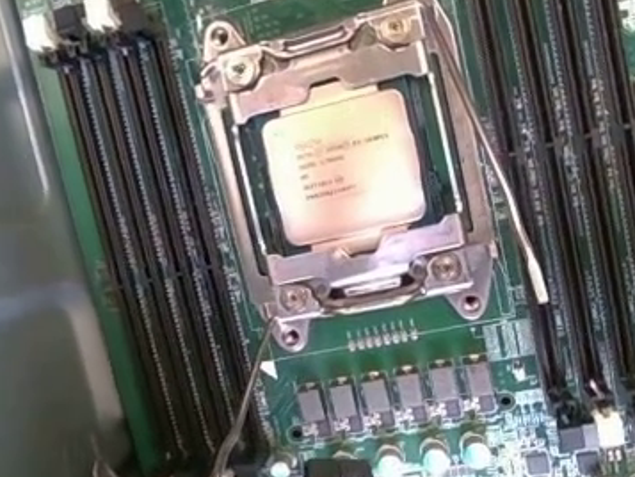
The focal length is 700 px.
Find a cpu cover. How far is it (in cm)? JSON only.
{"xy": [324, 43], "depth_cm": 19.8}
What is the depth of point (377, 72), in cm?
19.5
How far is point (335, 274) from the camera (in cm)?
20.7
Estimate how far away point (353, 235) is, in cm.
20.5
